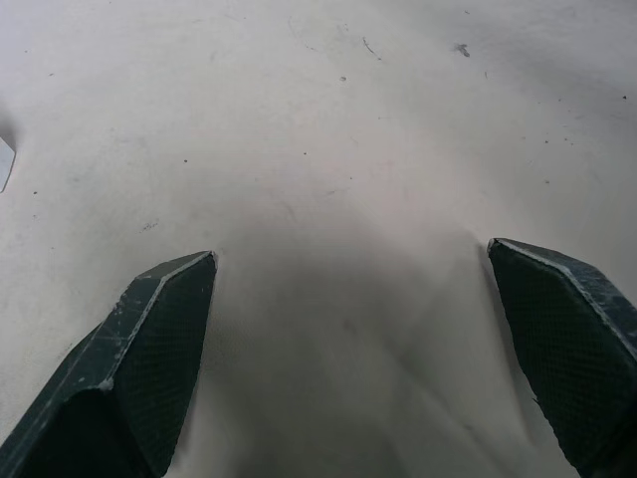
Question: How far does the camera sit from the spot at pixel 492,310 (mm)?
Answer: about 98 mm

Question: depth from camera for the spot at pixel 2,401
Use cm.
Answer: about 8.9 cm

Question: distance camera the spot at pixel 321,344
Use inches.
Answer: about 3.7 in

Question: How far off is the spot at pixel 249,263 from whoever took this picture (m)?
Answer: about 0.108 m

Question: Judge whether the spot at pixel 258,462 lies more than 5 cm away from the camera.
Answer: yep

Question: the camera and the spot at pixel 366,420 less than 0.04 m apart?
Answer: nope

